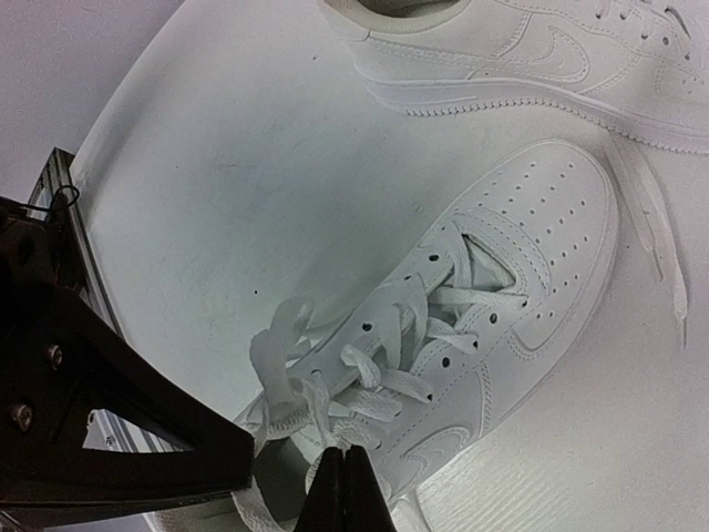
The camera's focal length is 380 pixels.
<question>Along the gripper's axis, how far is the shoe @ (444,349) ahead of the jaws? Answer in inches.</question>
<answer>1.8</answer>
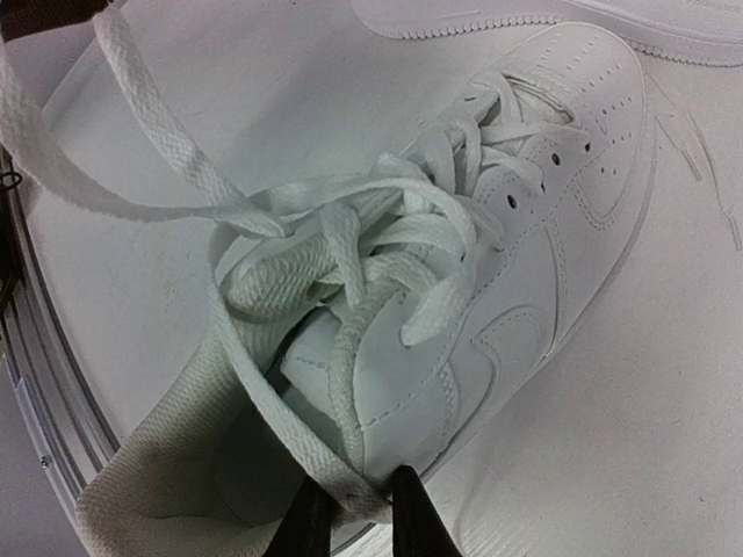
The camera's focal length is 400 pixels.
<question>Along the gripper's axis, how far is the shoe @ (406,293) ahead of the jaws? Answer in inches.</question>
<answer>0.3</answer>
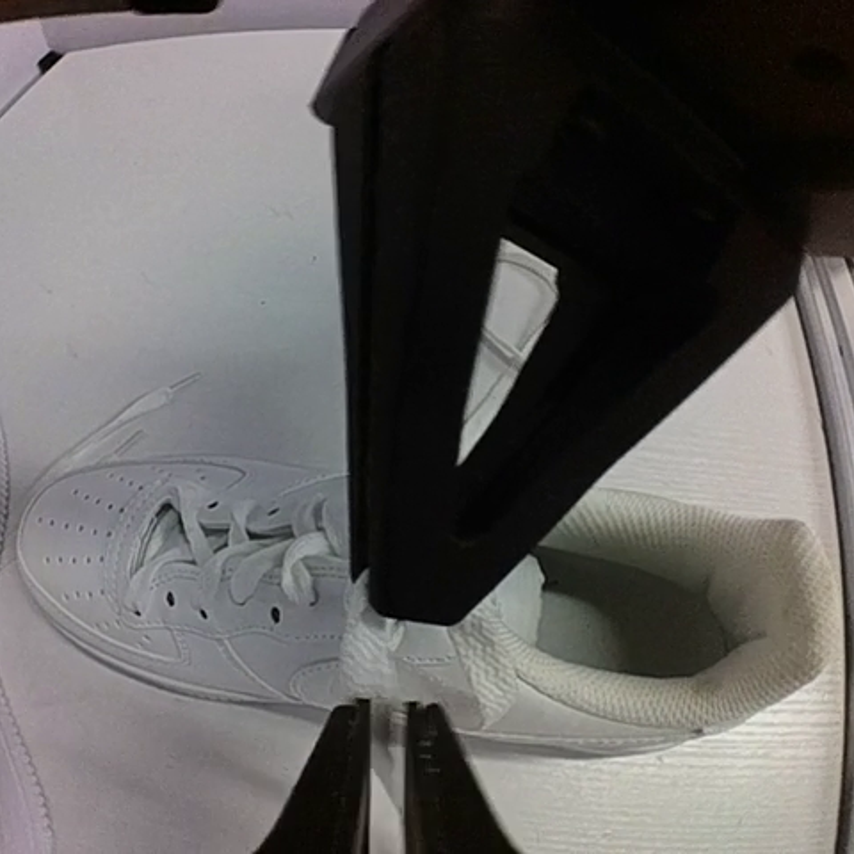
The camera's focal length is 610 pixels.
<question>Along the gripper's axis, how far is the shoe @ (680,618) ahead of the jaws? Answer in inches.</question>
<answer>3.7</answer>
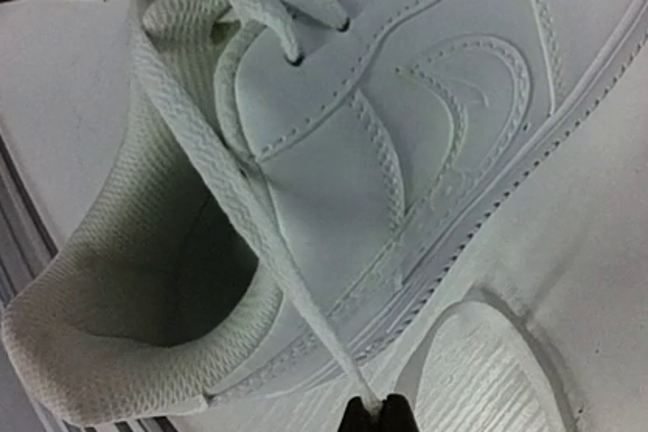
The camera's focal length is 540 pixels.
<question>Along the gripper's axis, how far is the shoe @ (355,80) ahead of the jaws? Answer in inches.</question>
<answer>1.5</answer>
